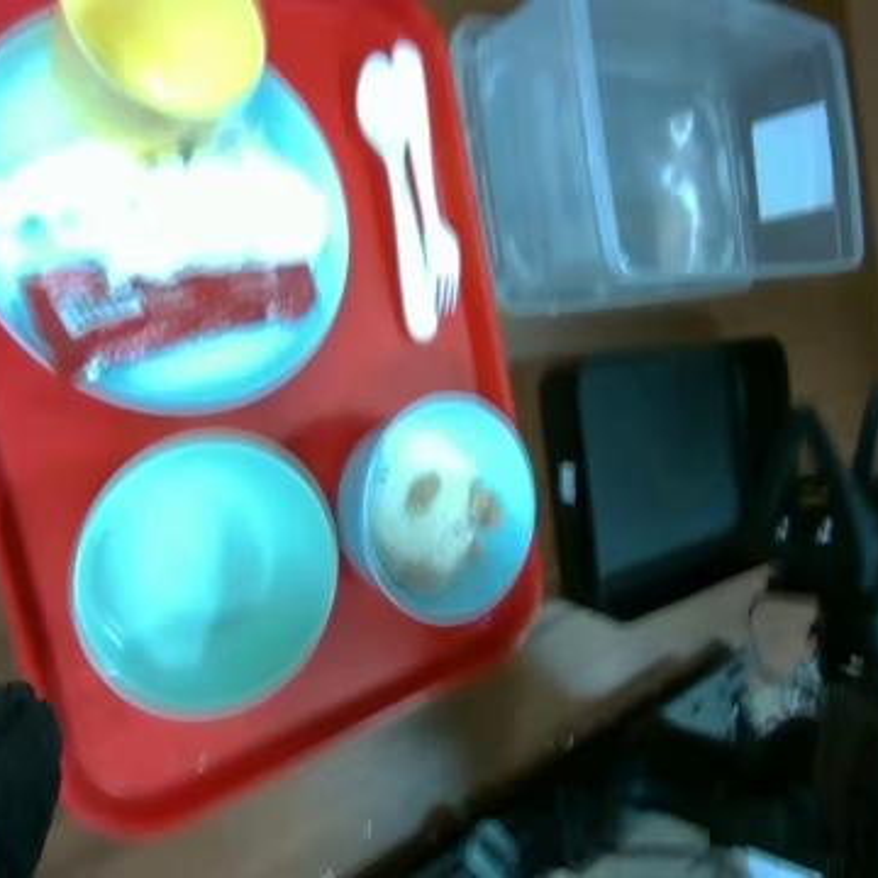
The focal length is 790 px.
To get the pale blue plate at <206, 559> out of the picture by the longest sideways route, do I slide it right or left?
right
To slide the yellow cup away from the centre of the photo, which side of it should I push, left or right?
right
